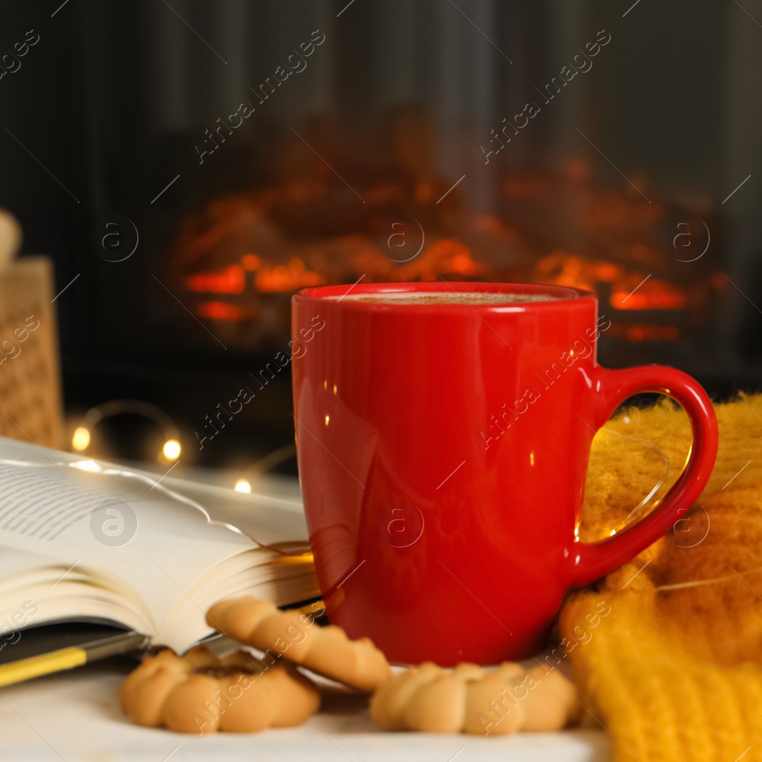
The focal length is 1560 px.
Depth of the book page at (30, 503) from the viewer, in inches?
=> 18.0in
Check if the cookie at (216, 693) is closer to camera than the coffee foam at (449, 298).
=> yep
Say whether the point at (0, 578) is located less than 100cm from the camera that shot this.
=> yep
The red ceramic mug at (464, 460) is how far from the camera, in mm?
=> 394mm
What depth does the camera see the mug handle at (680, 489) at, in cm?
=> 40.9cm
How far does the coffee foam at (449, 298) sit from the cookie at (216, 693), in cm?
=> 13.9cm
